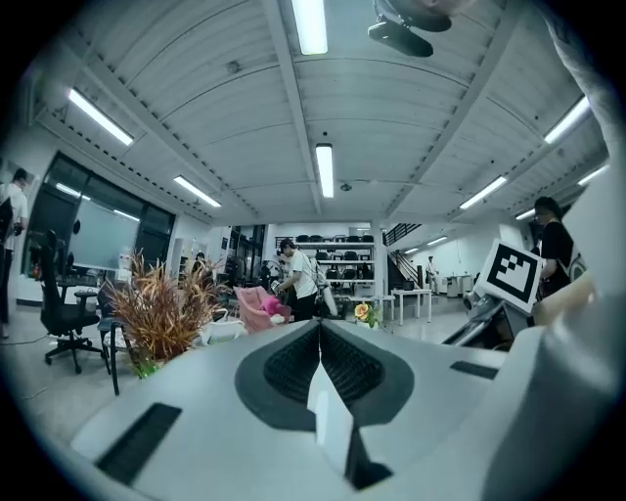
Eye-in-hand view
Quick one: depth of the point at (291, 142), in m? Around 1.828 m
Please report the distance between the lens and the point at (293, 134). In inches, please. Around 66.8 in
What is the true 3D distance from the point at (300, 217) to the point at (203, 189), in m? Around 2.505 m
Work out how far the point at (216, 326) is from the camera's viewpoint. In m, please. Around 1.108 m
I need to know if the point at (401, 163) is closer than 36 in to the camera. No
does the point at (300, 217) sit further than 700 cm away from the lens No
